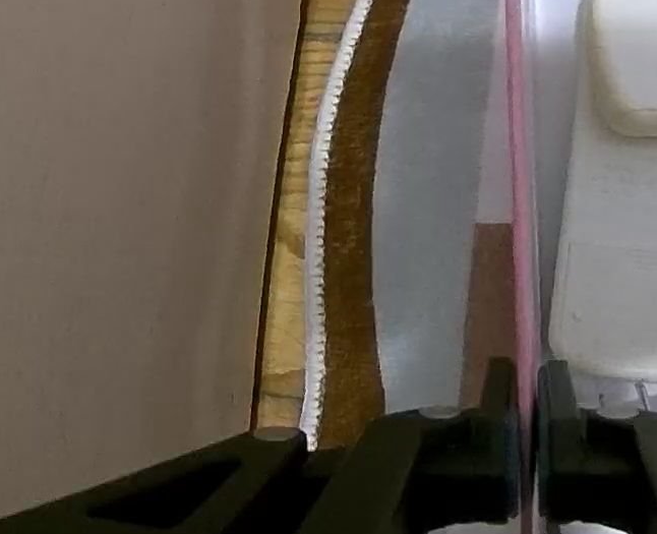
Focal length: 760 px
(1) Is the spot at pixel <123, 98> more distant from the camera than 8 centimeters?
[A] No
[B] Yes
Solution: B
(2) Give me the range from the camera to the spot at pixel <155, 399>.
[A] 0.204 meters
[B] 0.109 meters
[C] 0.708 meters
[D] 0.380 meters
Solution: A
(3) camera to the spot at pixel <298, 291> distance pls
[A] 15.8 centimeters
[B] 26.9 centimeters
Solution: B
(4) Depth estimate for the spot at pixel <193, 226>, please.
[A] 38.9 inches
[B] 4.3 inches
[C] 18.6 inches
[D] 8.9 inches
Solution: D
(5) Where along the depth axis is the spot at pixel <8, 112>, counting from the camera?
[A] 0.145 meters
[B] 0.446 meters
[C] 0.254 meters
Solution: A
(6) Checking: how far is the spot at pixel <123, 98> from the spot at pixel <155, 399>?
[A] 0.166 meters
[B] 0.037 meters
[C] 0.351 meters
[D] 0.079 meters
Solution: D
